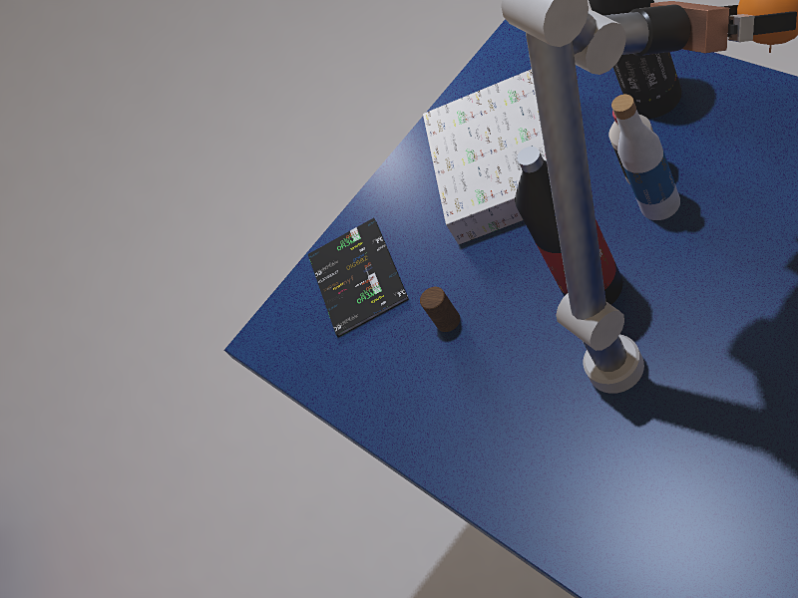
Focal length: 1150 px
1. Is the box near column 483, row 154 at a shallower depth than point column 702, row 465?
no
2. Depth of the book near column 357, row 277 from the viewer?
Roughly 188 cm.
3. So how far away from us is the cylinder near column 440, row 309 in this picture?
About 171 cm from the camera.
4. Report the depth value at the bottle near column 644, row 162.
Roughly 161 cm.
